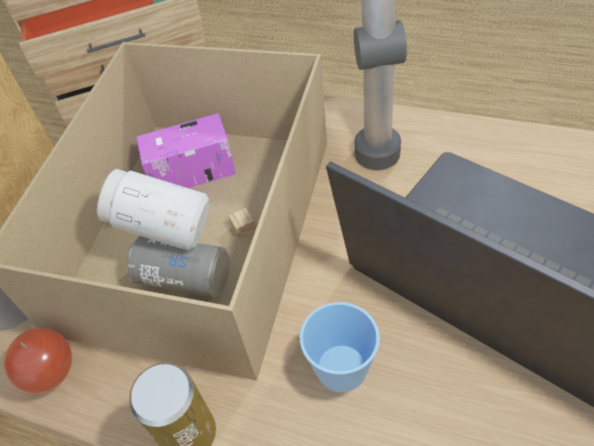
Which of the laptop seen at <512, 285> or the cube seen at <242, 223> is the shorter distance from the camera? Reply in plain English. Looks like the laptop.
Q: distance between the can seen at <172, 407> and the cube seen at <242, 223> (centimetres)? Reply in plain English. Roughly 30.9 centimeters.
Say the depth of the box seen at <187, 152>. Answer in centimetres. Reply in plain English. I'd say 85.6 centimeters.
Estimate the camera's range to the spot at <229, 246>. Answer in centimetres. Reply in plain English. It's about 83.6 centimeters away.
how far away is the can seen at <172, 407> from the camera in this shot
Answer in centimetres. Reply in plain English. Its depth is about 57.6 centimeters.
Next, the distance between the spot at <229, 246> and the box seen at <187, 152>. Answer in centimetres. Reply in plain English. My estimate is 15.0 centimeters.
